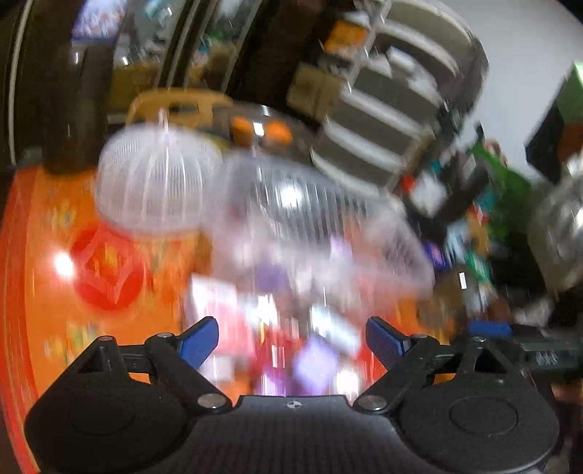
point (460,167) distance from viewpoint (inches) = 18.1
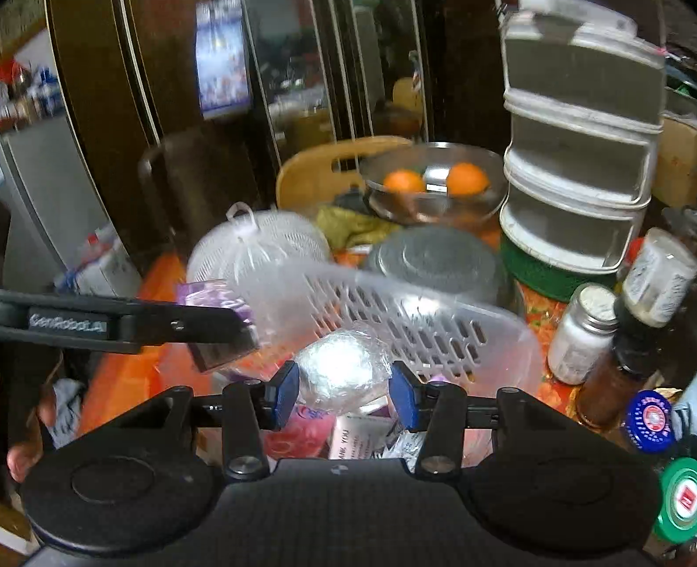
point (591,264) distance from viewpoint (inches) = 13.7
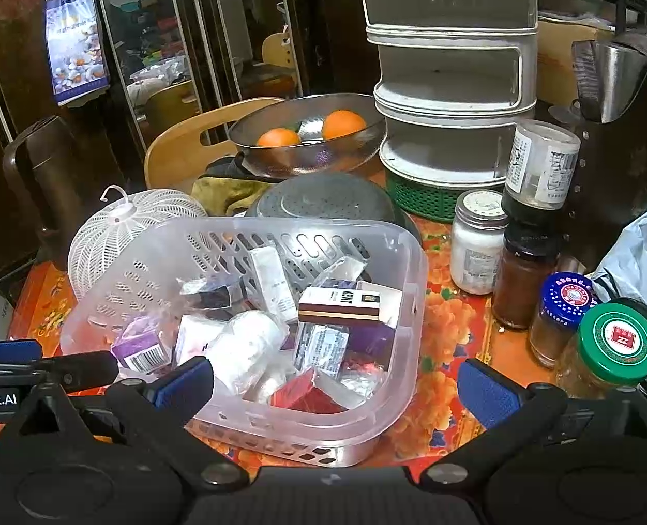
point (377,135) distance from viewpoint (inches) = 23.4
